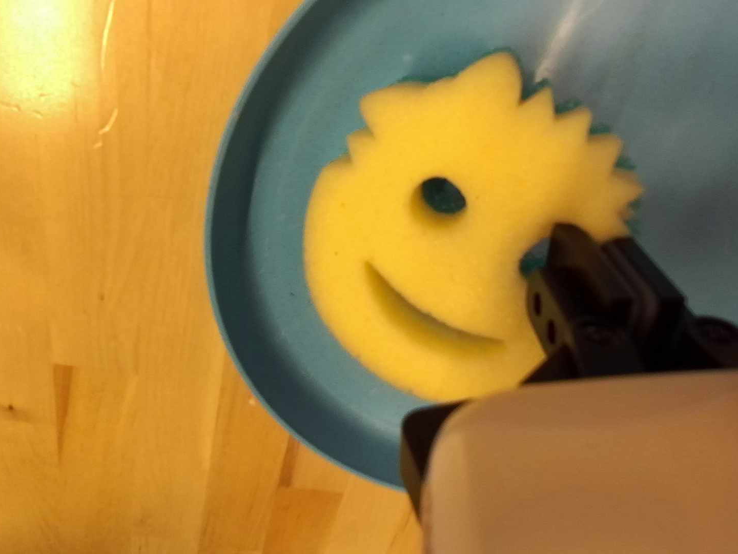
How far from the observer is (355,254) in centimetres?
15.9

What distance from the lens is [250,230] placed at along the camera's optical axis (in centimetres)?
19.9

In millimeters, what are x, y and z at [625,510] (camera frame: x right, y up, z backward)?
(29, -26, -62)

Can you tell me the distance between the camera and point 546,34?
173 millimetres

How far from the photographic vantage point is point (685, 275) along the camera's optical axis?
22.4cm

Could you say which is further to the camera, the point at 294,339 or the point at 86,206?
the point at 294,339

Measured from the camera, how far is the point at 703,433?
7.0cm

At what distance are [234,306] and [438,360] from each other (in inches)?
3.12

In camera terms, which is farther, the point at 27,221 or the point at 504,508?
the point at 27,221

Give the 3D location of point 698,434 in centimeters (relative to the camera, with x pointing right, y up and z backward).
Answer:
(4.2, -2.0, -7.0)

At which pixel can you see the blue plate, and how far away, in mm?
(233,277), 198 mm

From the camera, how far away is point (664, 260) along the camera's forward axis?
219 millimetres

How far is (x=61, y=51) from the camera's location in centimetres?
16.9

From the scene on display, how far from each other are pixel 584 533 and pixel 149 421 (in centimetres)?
23.1

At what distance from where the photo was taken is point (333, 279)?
163 mm

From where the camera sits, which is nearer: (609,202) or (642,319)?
(642,319)

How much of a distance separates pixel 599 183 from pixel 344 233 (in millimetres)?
71

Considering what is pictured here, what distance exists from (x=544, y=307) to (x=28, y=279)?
0.622 feet
